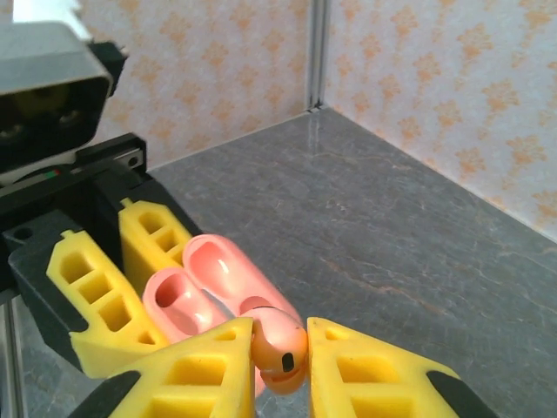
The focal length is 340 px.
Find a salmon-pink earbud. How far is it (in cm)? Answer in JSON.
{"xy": [279, 341], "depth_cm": 8.2}
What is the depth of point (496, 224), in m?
0.55
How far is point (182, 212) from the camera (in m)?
0.16
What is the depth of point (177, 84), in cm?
69.1
